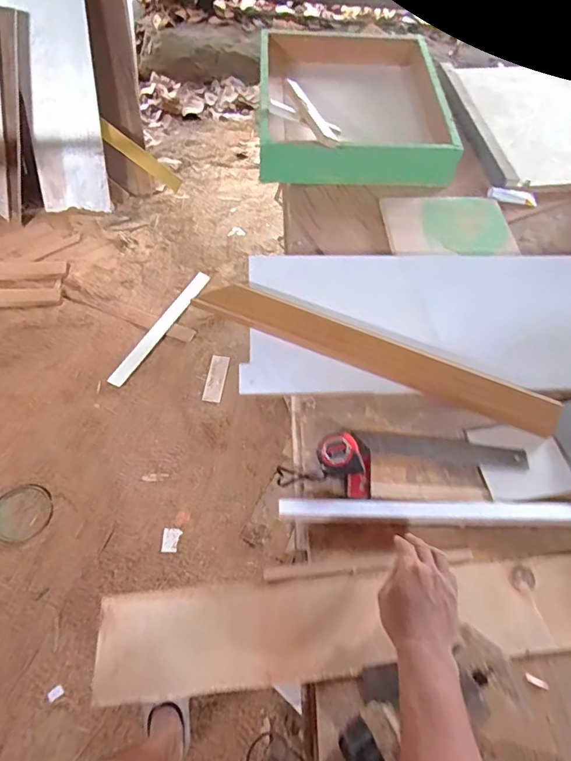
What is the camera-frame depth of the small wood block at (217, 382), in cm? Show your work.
Edges: (221, 355), (210, 403)
Real span parallel to the image plane: about 18.1 cm
Span in pixels = sqrt((221 - 210)^2 + (403 - 355)^2) = 49 px
Focal length: about 460 px
Depth = focal length * real span / span in pixels = 460 * 18.1 / 49 = 169.9 cm
